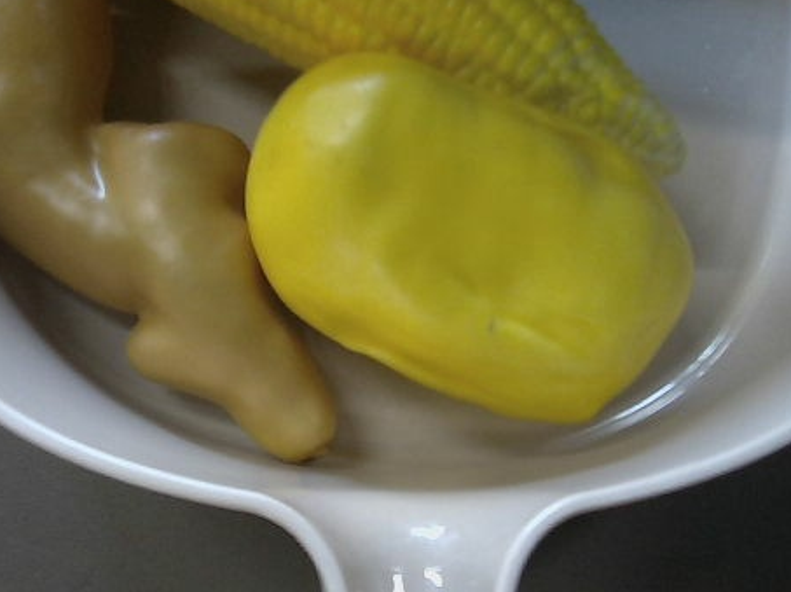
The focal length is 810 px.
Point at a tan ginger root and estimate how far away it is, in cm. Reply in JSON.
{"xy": [126, 210], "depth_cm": 16.6}
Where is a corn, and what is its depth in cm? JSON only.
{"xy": [517, 39], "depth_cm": 16.2}
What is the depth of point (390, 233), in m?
0.150
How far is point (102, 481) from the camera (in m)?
0.202
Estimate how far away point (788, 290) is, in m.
0.186
